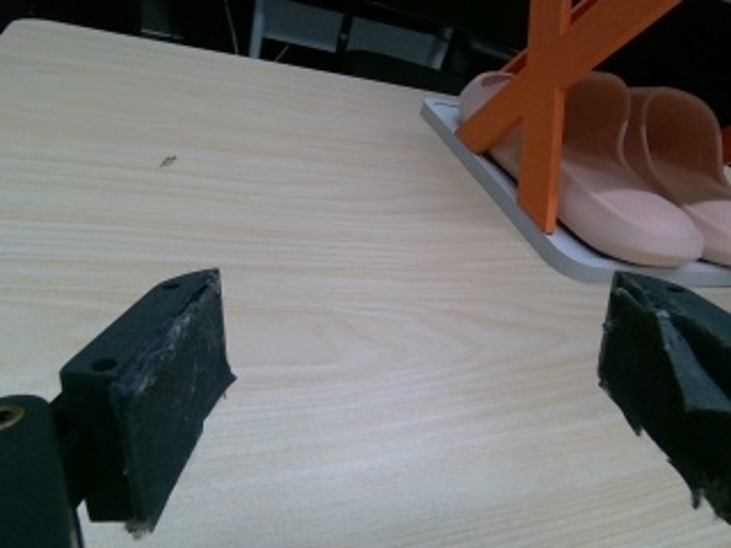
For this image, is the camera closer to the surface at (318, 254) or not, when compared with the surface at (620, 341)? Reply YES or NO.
NO
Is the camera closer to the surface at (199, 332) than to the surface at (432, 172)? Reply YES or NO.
YES
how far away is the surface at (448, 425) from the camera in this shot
About 7.4 inches
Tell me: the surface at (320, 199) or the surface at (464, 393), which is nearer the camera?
The surface at (464, 393)
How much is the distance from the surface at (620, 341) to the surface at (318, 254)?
About 7.0 inches
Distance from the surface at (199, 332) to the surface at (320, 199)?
About 8.6 inches
